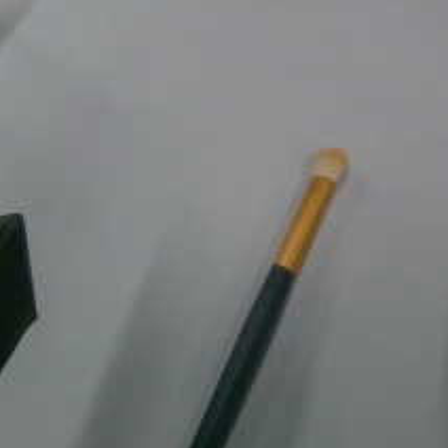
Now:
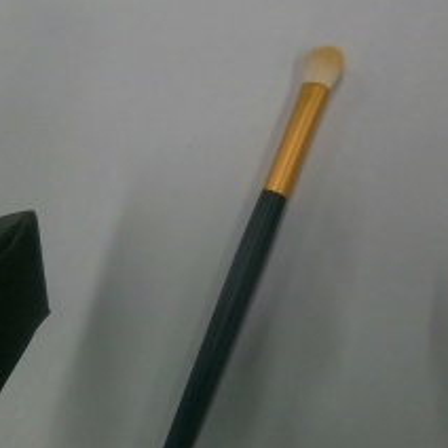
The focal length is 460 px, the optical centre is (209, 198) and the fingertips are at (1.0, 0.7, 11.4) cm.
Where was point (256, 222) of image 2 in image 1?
[266, 293]
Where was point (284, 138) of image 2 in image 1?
[293, 221]
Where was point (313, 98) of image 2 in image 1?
[320, 189]
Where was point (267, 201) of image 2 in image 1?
[276, 276]
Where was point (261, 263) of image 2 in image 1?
[269, 332]
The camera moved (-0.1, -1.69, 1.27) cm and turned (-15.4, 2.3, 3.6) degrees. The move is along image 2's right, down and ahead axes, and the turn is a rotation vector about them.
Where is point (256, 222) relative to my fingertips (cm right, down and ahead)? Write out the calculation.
Match in image 1: (266, 293)
Lens distortion: small
Without the rotation = (266, 293) rotated by (15.4, -2.3, -3.6) degrees = (248, 165)
Disparity in y = 165 - 222 = -57 px
Pixels from centre = 165 - 198 = -33 px
Depth = (focal length · move down - pixels from centre · move ahead) / disparity = (460 · (-1.69) - (-33) · 1.27) / (-57) = (-777.4 - (-41.91)) / (-57) = -735.49 / (-57) = 12.9 cm
Right of the camera = (x - centre x) · depth / focal length = (256 - 209) · 12.9 / 460 = 1.3 cm
Down from the camera = (y - centre y) · depth / focal length = (222 - 198) · 12.9 / 460 = 0.7 cm
Offset = (right, down, depth) - fingertips = (1.3, 0.7, 12.9) - (1.0, 0.7, 11.4) = (0.3, 0.0, 1.5) cm
Would closing now pinch that exact spot? maybe
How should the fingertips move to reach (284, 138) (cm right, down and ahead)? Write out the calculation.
Match in image 1: (293, 221)
Lens distortion: small
Without the rotation = (293, 221) rotated by (15.4, -2.3, -3.6) degrees = (273, 91)
Disparity in y = 91 - 138 = -47 px
Pixels from centre = 91 - 198 = -107 px
Depth = (focal length · move down - pixels from centre · move ahead) / disparity = (460 · (-1.69) - (-107) · 1.27) / (-47) = (-777.4 - (-135.89)) / (-47) = -641.51 / (-47) = 13.6 cm
Right of the camera = (x - centre x) · depth / focal length = (284 - 209) · 13.6 / 460 = 2.2 cm
Down from the camera = (y - centre y) · depth / focal length = (138 - 198) · 13.6 / 460 = -1.8 cm
Offset = (right, down, depth) - fingertips = (2.2, -1.8, 13.6) - (1.0, 0.7, 11.4) = (1.2, -2.5, 2.2) cm
Would closing now pinch that exact spot? no
